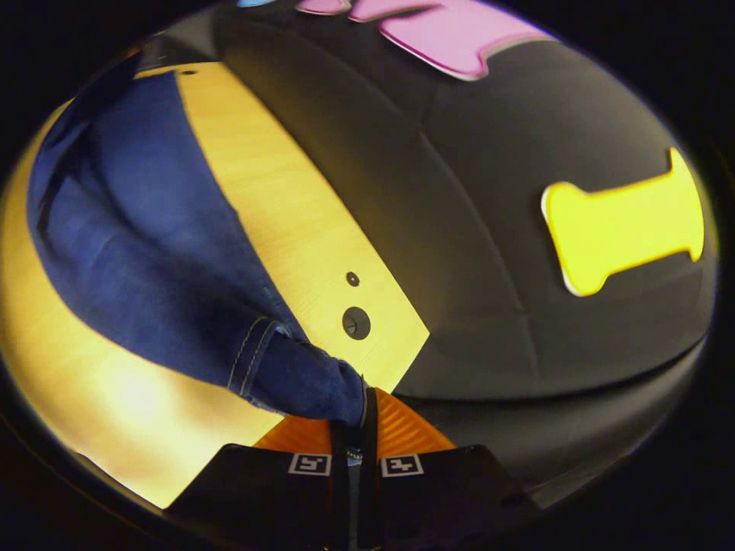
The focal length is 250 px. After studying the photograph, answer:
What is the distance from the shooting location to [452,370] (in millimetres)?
513

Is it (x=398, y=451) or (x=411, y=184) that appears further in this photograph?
(x=411, y=184)

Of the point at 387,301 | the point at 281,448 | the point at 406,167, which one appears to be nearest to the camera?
the point at 281,448

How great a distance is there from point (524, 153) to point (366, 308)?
0.360 metres

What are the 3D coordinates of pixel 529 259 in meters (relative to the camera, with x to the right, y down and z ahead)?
(0.217, -0.025, 0.277)

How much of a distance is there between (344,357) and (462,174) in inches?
13.18

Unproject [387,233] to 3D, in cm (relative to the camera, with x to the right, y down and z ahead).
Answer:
(3.7, -8.8, 44.4)

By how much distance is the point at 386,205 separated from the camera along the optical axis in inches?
15.94

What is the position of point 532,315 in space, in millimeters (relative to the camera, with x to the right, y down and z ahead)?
(259, 68, 317)

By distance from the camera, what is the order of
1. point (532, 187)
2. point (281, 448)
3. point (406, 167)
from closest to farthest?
point (281, 448) → point (532, 187) → point (406, 167)

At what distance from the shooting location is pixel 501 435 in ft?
1.201

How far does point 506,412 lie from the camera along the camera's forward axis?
40.9cm

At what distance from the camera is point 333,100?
0.311m

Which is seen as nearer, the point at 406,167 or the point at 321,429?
the point at 321,429

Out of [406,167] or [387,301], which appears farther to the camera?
[387,301]

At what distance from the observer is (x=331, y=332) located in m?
0.353

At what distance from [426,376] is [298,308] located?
426 millimetres

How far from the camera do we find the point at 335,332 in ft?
1.175

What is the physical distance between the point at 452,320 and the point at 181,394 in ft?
1.497

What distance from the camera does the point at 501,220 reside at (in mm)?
277

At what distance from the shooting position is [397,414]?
0.097 metres

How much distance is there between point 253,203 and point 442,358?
1.738 feet

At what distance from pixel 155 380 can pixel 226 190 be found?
1.022ft
